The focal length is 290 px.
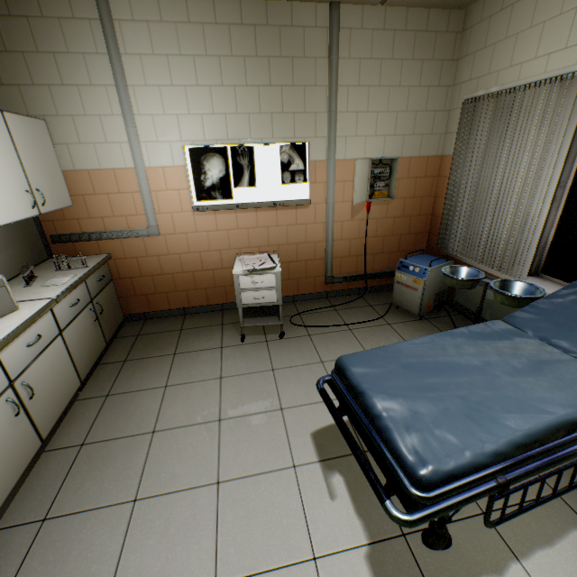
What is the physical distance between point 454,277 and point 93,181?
385 cm

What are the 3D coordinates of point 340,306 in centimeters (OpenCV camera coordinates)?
(71, 25, 397)

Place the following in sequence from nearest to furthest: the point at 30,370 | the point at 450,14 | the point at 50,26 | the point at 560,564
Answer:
the point at 560,564 < the point at 30,370 < the point at 50,26 < the point at 450,14

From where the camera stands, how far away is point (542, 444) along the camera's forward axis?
48.3 inches

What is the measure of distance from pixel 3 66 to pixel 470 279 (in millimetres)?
4729

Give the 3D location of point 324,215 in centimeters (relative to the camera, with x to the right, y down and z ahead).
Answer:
(46, -95, 376)

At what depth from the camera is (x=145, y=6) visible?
8.71 feet

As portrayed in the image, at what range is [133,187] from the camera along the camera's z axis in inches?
126

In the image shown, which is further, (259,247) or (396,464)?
(259,247)

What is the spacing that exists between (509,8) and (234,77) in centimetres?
266

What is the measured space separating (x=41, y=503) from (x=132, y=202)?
2.75m

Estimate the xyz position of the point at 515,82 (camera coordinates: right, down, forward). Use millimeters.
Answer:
(2029, -1844, 2582)

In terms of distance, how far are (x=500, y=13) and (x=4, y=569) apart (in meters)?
5.52

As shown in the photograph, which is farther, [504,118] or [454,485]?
[504,118]

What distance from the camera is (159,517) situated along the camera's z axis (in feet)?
5.53

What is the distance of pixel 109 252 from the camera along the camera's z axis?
344 centimetres

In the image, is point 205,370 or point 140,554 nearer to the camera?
point 140,554

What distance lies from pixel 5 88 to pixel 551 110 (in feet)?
15.8

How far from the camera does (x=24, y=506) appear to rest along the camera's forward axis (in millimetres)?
1769

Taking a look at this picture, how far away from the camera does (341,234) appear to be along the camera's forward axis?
3.91 metres

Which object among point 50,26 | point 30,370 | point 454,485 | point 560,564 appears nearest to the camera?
point 454,485

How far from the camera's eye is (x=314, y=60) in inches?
121

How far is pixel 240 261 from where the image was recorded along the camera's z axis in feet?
10.5
